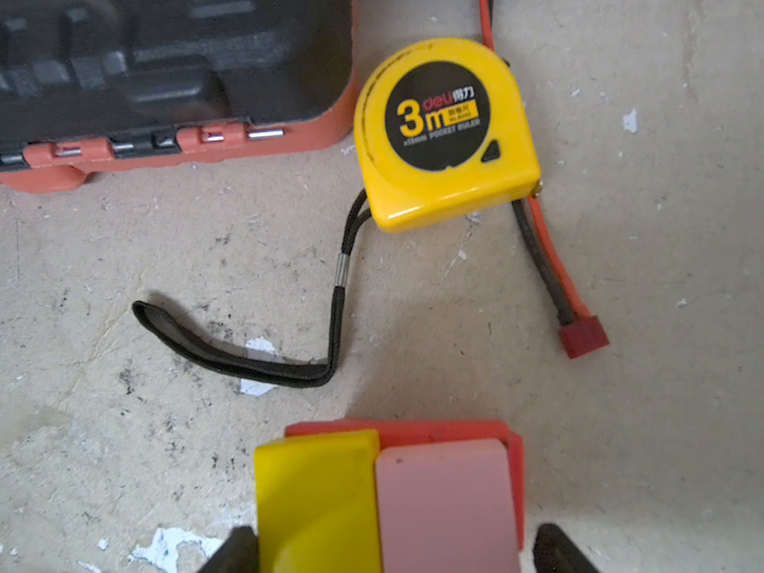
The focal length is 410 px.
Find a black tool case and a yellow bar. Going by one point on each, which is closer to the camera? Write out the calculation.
Black tool case: pixel (66, 72), depth ≈ 11.9 cm
Yellow bar: pixel (317, 523), depth ≈ 9.1 cm
Compare the depths: 9.1 < 11.9
Answer: yellow bar
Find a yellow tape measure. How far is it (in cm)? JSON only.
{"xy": [442, 134], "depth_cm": 13.5}
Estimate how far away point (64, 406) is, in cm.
16.7
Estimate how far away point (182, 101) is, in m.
0.12
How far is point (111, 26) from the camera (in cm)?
11.5
